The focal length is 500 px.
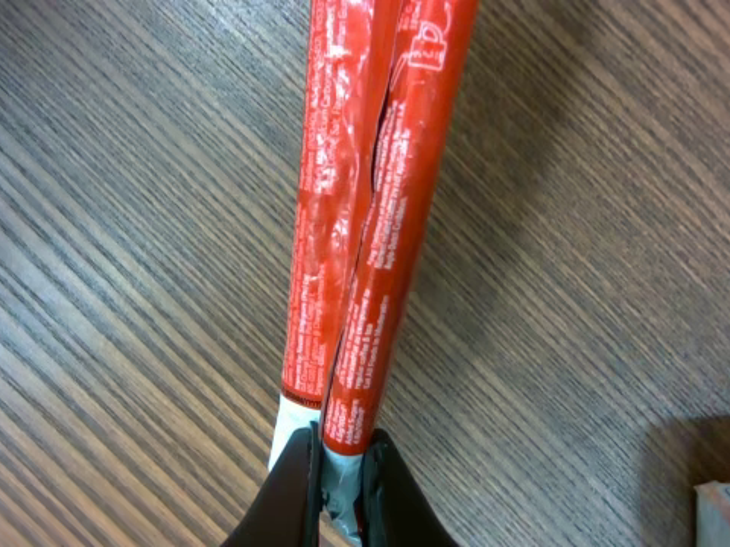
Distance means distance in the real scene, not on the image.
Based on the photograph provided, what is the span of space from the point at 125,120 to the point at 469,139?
0.285ft

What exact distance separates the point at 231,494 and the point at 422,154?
111 mm

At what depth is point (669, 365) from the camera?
0.384ft

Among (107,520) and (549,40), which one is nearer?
(549,40)

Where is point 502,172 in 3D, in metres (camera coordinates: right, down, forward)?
(0.032, -0.023, 0.115)

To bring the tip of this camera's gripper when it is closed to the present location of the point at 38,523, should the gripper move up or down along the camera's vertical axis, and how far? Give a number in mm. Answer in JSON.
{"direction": "down", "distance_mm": 43}

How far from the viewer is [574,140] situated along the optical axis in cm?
11.2

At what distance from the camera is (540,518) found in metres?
0.126

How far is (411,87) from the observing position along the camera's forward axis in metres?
0.073

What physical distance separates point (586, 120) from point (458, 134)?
0.028 m

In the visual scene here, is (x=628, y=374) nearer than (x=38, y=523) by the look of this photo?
Yes

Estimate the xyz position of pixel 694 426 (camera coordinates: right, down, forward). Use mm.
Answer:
(77, 36, 119)

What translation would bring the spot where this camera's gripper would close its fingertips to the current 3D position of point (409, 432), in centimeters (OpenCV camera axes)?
(1.6, 0.6, 3.3)

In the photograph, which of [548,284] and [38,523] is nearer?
[548,284]

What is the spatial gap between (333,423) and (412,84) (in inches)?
2.19

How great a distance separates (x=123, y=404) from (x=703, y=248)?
15.2 centimetres

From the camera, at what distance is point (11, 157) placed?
0.425ft

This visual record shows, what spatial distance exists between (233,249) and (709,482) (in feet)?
0.422

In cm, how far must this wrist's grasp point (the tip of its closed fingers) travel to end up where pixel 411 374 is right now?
3.5

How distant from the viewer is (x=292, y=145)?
120 mm

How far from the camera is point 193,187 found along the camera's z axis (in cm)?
12.4

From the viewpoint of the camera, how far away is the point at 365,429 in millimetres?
83

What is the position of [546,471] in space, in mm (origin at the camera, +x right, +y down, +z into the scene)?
(45, 49, 125)

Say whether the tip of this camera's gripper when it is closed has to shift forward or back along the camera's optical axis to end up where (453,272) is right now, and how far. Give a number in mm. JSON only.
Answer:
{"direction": "forward", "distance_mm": 25}

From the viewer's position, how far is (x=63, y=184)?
12.9 cm
